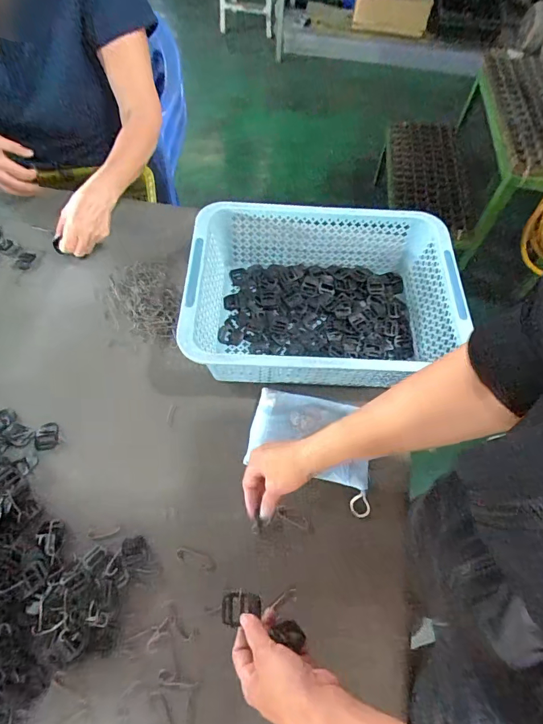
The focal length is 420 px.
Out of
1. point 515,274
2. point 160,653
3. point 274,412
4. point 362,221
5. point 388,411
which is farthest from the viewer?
point 515,274

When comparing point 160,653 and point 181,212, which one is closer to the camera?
point 160,653

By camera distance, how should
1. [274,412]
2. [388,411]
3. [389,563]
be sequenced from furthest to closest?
[274,412]
[389,563]
[388,411]

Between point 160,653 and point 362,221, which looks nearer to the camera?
point 160,653

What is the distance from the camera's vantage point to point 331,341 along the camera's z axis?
0.671 m

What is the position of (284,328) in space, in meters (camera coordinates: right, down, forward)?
(0.021, -0.054, 0.680)

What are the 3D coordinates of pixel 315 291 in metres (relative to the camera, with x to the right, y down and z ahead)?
(0.075, -0.120, 0.709)

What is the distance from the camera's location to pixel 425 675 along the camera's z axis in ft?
1.474

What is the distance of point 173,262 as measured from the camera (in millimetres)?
732

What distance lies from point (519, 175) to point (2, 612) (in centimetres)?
145.4

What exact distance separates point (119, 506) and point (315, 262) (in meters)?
0.495

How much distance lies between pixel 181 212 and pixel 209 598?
700mm

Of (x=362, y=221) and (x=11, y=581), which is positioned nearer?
(x=11, y=581)

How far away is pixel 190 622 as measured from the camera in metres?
0.481

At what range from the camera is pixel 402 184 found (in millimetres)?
1480

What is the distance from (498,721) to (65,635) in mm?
426

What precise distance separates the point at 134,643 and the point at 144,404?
0.297m

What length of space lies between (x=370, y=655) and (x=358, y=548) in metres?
0.110

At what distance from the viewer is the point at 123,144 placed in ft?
2.882

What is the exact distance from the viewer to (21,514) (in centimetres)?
52.1

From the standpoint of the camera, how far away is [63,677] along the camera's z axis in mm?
446

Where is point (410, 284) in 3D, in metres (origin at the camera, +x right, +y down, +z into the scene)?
(0.240, -0.133, 0.719)

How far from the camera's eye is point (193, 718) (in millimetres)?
439
